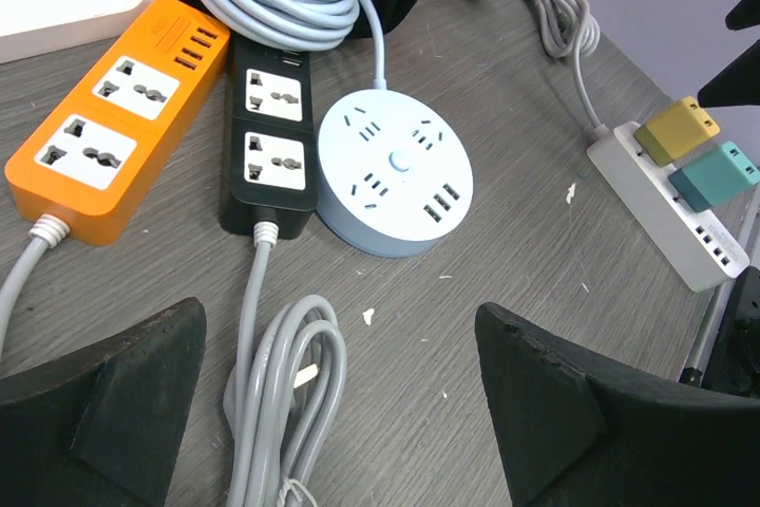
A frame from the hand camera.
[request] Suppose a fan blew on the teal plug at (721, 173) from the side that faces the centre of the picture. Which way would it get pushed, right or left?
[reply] right
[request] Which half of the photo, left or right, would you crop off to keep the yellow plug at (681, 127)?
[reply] left
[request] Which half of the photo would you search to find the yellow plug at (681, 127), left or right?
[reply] right
